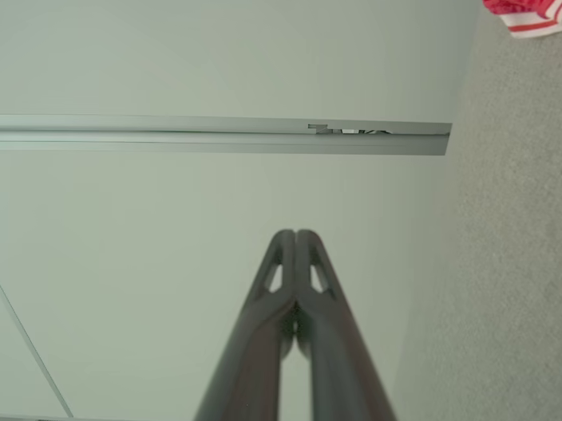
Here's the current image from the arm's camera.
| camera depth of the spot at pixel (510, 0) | 21.1 centimetres |
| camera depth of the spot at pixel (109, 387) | 107.8 centimetres |
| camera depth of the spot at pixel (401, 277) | 89.7 centimetres |
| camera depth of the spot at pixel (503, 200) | 25.7 centimetres |
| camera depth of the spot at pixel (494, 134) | 27.8 centimetres |
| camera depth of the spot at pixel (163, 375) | 104.1 centimetres |
